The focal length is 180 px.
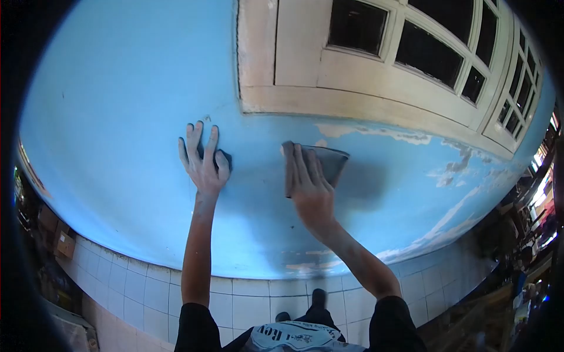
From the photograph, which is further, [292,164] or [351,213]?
[351,213]

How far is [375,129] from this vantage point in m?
0.29

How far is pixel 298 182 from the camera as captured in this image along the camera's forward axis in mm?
279

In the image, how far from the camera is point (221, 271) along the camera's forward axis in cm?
109.2

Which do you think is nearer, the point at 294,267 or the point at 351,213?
the point at 351,213

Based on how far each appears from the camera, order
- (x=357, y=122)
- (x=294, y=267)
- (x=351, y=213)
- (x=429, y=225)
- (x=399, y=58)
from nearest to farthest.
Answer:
(x=357, y=122), (x=399, y=58), (x=351, y=213), (x=429, y=225), (x=294, y=267)

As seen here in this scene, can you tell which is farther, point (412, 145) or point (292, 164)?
point (412, 145)

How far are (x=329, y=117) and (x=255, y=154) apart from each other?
14.8 centimetres

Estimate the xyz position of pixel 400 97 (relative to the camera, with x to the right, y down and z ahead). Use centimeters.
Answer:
(18.4, -13.9, 24.1)

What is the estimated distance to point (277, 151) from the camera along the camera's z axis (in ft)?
1.06

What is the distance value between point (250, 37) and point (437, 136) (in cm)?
40.7

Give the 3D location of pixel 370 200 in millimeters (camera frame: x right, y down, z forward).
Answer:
(219, 57, 468)

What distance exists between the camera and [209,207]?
1.118 ft

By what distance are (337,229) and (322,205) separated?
58 mm

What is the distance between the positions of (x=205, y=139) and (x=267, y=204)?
0.24 metres

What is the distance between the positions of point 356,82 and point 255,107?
6.14 inches

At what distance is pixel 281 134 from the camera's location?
0.969 ft

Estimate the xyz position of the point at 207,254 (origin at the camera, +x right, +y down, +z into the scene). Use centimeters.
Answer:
(-17.3, 15.3, 32.0)

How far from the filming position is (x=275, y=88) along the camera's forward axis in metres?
0.23

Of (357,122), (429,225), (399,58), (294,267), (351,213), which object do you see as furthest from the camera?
(294,267)

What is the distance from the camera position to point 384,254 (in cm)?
100.5

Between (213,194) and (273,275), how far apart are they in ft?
3.46

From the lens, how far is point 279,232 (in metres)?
0.61
